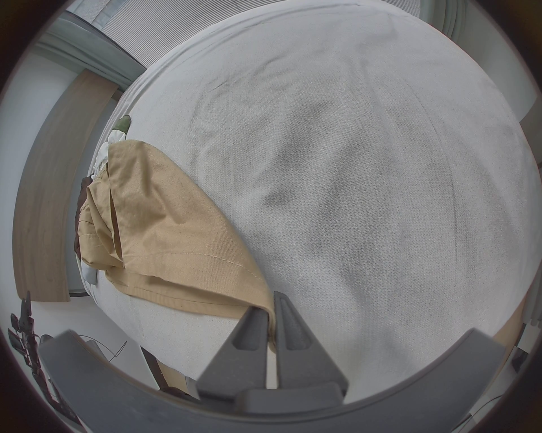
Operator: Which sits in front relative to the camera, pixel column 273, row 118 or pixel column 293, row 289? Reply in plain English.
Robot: Pixel column 293, row 289, by the look of it.
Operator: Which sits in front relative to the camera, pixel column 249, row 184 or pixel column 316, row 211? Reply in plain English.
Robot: Pixel column 316, row 211, by the look of it.
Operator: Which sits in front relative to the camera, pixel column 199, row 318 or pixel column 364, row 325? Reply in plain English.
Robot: Pixel column 364, row 325, by the look of it.
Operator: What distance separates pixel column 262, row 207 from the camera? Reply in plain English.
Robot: About 12.6 centimeters from the camera.
